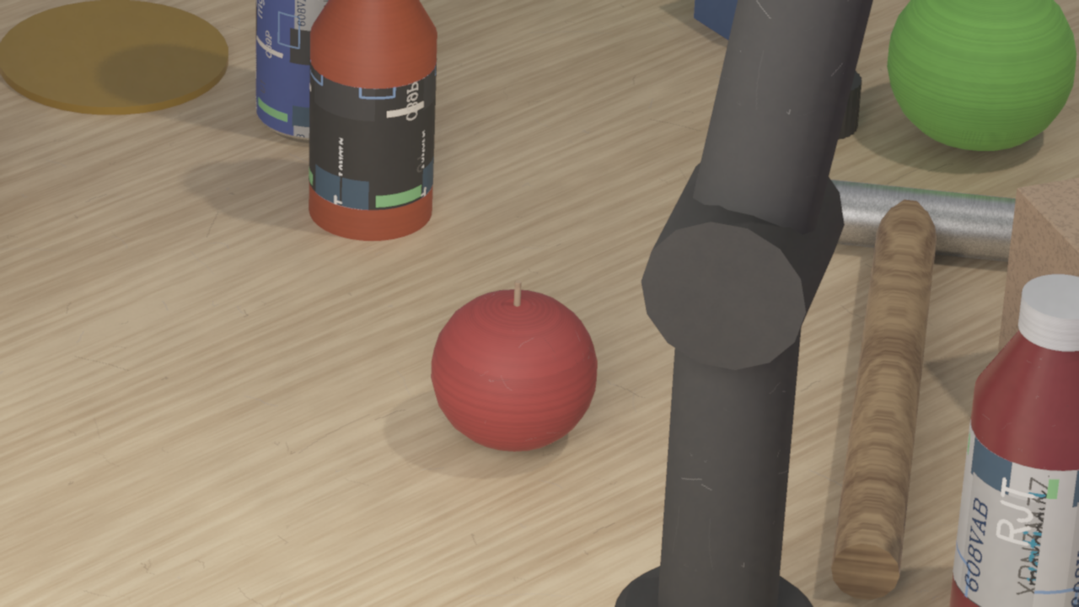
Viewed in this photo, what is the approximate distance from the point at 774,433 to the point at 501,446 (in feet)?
0.672

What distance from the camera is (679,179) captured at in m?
1.700

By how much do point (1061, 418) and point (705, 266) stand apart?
0.553 ft

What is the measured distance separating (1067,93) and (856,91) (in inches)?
3.64

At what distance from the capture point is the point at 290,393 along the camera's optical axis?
1542mm

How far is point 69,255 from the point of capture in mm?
1625

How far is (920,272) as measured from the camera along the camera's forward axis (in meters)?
1.595

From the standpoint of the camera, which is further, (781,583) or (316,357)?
(316,357)

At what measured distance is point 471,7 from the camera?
6.008 feet

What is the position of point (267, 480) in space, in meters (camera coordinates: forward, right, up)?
(1.490, -0.103, -0.067)

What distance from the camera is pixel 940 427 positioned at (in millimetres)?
1540

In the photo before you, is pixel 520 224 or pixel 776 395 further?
pixel 520 224

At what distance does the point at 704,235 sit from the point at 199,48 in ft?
1.849

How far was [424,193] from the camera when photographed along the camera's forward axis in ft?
5.407

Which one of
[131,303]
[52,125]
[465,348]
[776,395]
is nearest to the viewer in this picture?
[776,395]

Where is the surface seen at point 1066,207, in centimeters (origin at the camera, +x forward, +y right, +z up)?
(151.7, 20.3, 3.7)

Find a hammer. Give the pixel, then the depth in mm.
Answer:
[897,358], 1534 mm

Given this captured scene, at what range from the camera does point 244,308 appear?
5.234 feet
